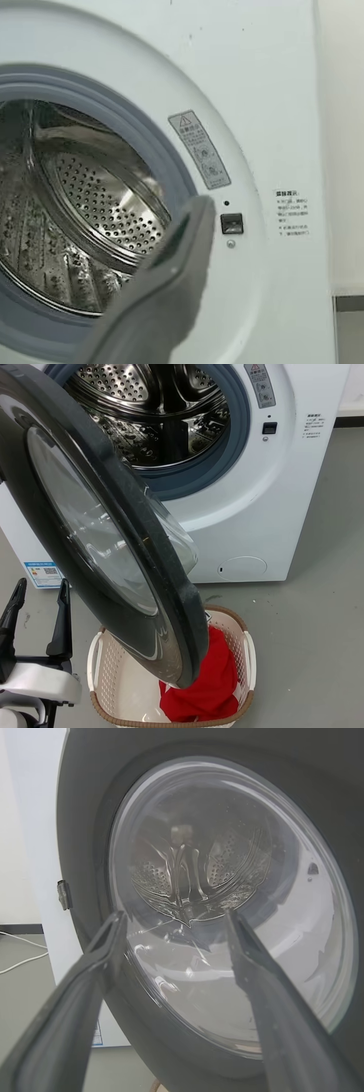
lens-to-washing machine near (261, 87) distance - 0.397 m
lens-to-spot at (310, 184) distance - 0.408 m
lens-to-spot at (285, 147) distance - 0.406 m
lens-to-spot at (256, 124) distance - 0.408 m
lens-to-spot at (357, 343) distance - 0.940 m
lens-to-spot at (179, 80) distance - 0.433 m
